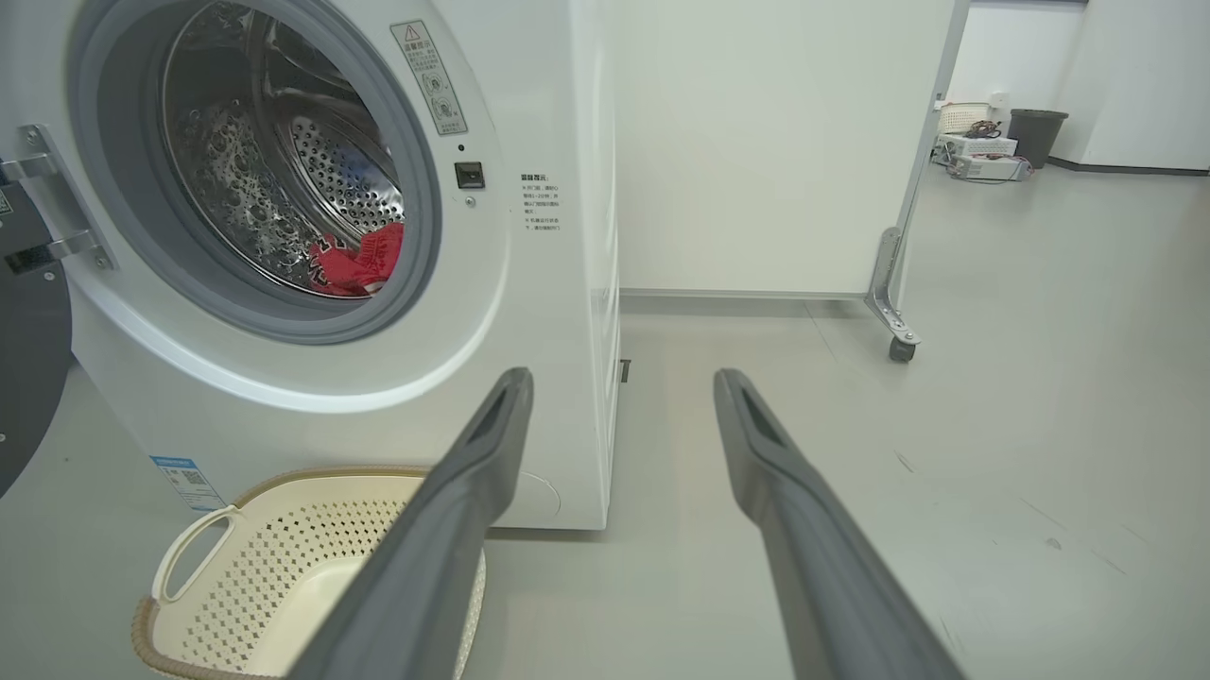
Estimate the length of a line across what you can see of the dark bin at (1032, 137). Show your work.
Actual size: about 20.7 cm
Edges: (1008, 134), (1054, 141)
Size in the image = sqrt((1054 - 1008)^2 + (141 - 134)^2) = 47 px
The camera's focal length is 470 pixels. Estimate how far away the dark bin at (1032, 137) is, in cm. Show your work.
Depth = focal length * actual size / size in the image = 470 * 20.7 / 47 = 207.0 cm
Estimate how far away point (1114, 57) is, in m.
1.947
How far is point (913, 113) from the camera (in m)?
0.808
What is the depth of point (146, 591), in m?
0.539
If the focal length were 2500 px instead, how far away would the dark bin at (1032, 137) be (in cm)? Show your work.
Depth = focal length * actual size / size in the image = 2500 * 20.7 / 47 = 1101.1 cm
